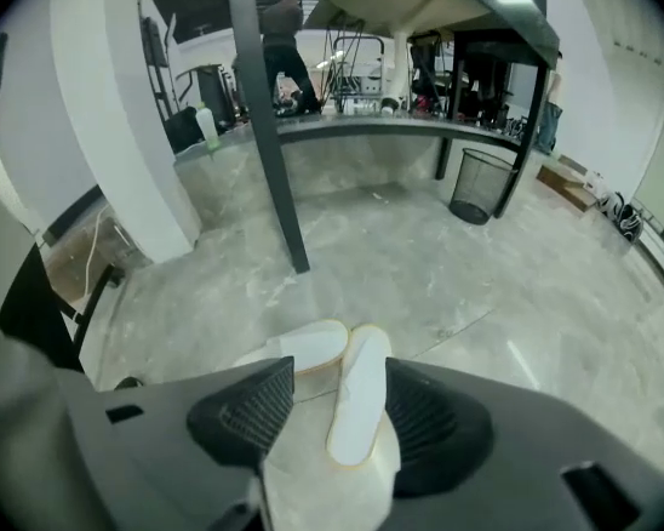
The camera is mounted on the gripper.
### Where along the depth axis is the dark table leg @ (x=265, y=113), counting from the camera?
~24.0 centimetres

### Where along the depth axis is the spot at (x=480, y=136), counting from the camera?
~44.1 centimetres

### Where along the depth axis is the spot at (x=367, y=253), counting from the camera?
~53.7 centimetres

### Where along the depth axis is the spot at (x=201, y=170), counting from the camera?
~59.6 centimetres

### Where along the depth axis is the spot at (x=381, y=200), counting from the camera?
~75.8 centimetres

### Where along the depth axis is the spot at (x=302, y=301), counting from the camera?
~43.8 centimetres

